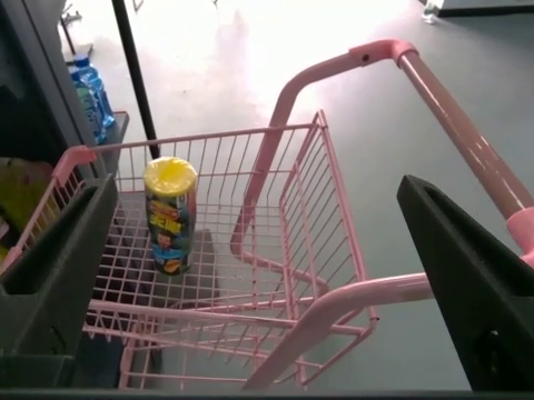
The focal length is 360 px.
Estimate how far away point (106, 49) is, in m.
2.508
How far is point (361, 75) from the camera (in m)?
2.101
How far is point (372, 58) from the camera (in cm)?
56.1
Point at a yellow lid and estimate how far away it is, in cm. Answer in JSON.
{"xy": [170, 176], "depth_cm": 47.2}
